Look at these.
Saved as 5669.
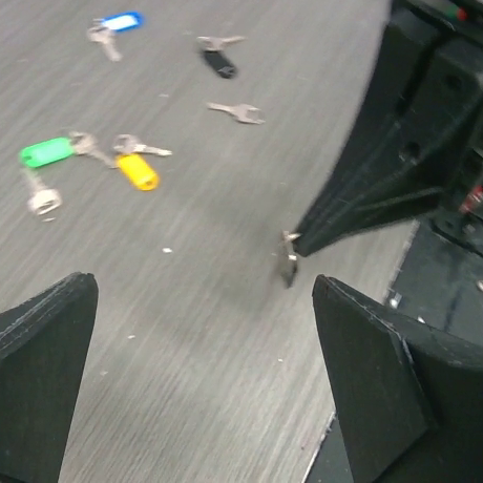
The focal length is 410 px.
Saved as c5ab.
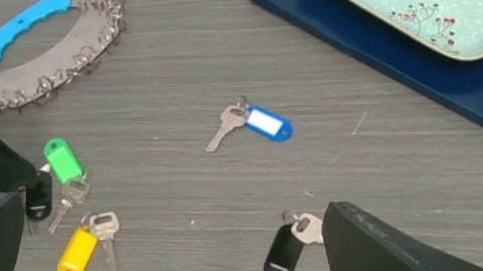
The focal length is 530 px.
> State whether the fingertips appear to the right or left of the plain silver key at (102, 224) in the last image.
right
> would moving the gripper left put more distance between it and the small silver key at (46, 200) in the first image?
No
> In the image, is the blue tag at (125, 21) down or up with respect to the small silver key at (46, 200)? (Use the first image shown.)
up
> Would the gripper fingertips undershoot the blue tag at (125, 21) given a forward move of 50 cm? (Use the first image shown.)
No
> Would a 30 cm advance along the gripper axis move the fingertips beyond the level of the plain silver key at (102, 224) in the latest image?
Yes
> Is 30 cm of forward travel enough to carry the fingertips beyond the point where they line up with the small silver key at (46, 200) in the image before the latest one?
Yes
